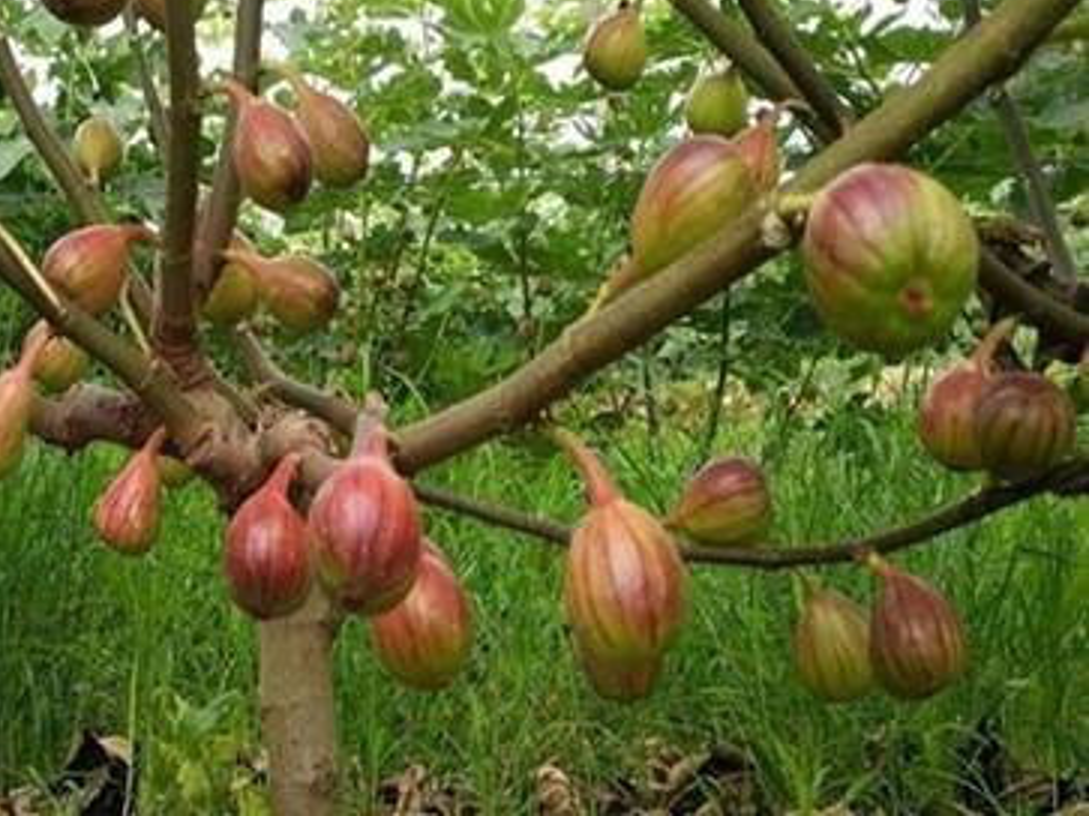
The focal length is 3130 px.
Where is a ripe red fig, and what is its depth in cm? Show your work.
Position in the image: (622, 574)
Edge pixels: (577, 442), (640, 664)
Size in the image = √((640 − 577)² + (664 − 442)²) = 231 px
Physical size ≈ 7.5 cm
Depth = focal length × physical size ÷ size in the image = 3130 × 7.5 ÷ 231 = 101.6 cm
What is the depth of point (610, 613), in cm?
100.8
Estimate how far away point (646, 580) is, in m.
1.01
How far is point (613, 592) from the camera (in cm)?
101.1
